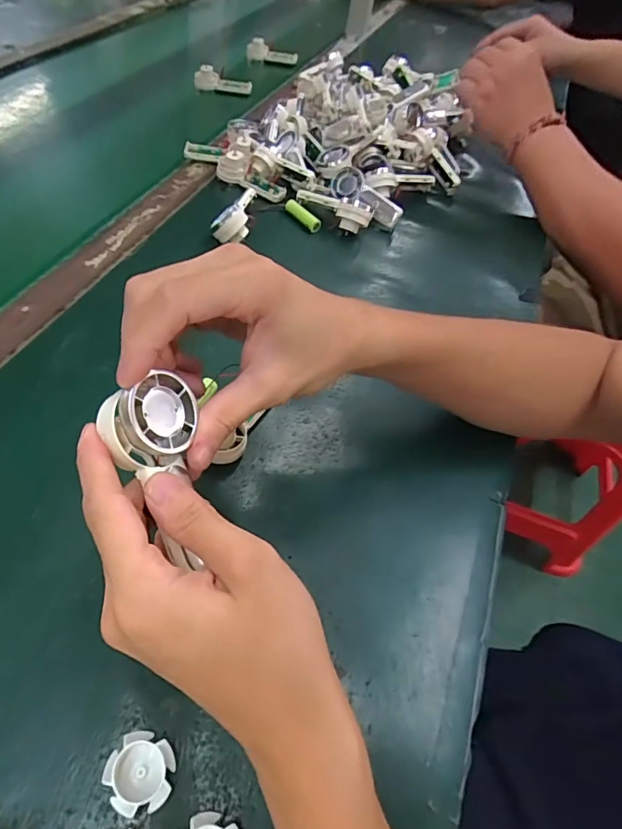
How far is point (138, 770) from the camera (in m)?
0.229
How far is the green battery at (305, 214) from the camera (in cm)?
54.3
